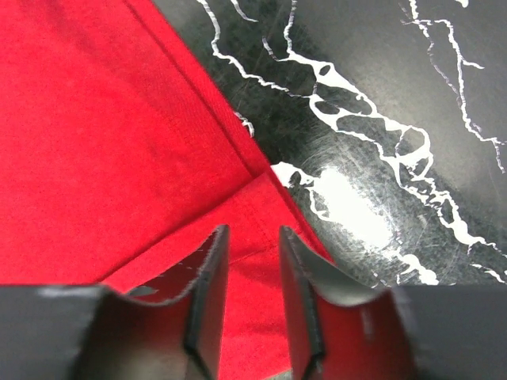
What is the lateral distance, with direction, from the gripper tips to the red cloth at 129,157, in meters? left 0.077 meters
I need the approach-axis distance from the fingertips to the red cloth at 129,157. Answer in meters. 0.059 meters
